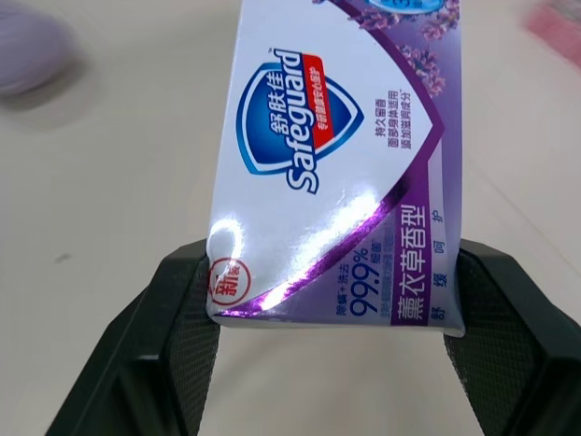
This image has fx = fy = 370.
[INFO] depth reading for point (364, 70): 9.5 cm
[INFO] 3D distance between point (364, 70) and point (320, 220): 4.4 cm
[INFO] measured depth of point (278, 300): 7.5 cm
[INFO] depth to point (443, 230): 7.9 cm
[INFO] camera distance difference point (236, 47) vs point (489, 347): 2.8 cm
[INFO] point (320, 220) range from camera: 8.0 cm
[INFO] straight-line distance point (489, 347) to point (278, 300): 4.2 cm
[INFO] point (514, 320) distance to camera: 6.2 cm
